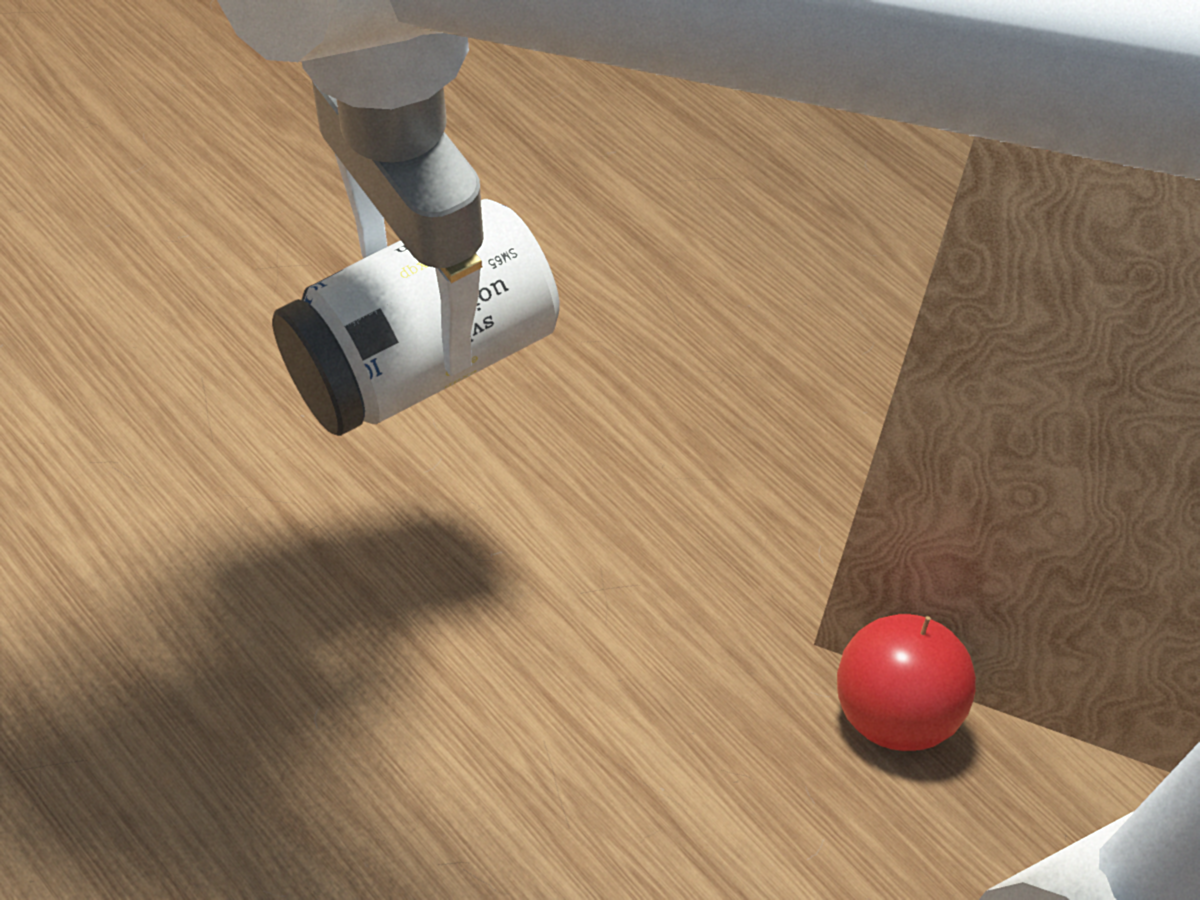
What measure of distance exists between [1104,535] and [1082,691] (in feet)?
0.317

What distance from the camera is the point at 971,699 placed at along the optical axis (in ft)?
4.521

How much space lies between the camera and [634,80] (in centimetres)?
194.5

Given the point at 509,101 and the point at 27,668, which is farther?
the point at 509,101

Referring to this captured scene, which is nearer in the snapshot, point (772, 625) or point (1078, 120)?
point (1078, 120)

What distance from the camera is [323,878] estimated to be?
4.071 feet

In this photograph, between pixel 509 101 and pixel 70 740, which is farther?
pixel 509 101

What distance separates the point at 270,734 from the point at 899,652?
0.312 m

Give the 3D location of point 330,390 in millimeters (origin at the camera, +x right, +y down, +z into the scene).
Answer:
(-126, -28, 1282)

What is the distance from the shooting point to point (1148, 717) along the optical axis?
141.3 cm

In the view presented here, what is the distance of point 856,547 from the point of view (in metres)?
1.415

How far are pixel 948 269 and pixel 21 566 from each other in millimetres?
483

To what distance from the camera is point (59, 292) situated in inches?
62.29

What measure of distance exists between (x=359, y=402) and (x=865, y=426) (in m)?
0.440

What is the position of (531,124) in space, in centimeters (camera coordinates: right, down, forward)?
(-4.6, -22.1, 186.2)

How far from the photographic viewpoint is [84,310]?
157.2cm

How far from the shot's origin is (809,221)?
6.001 ft

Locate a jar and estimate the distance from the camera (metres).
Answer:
[394, 325], 1.287 metres
